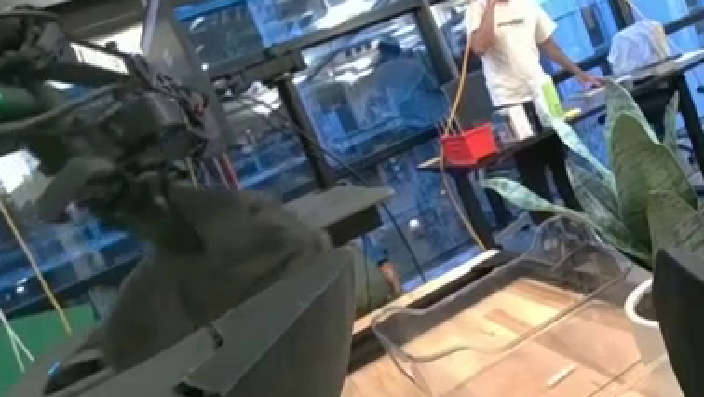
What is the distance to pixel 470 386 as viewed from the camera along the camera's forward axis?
596 millimetres

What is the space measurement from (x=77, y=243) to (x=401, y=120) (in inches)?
78.17

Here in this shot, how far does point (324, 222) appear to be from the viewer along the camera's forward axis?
118.6cm

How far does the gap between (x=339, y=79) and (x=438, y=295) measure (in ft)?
9.755

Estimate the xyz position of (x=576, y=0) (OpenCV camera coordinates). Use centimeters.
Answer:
(157.5, -139.0, 397.5)

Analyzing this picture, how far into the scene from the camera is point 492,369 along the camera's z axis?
0.607 meters

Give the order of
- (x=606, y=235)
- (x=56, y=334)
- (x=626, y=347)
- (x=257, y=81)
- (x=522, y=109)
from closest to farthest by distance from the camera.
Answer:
(x=606, y=235) < (x=626, y=347) < (x=257, y=81) < (x=522, y=109) < (x=56, y=334)

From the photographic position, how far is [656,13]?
4077mm

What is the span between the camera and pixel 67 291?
3744 mm

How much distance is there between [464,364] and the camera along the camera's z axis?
2.166 feet

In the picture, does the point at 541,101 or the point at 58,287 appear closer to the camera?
the point at 541,101

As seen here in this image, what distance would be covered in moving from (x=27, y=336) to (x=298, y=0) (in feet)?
7.708

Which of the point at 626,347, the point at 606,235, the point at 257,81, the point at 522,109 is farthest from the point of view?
the point at 522,109

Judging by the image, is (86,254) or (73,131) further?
(86,254)

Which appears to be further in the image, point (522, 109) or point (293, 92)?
point (522, 109)

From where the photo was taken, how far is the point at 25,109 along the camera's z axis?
0.533 metres

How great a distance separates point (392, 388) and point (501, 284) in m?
0.222

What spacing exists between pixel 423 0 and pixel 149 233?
348.2 centimetres

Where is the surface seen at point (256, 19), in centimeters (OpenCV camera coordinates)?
(-54.0, -104.6, 361.1)

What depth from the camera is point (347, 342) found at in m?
0.103

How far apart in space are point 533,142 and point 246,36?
6.376 feet

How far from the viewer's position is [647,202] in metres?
0.375

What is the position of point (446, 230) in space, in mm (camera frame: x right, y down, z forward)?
(614, 202, 3836)
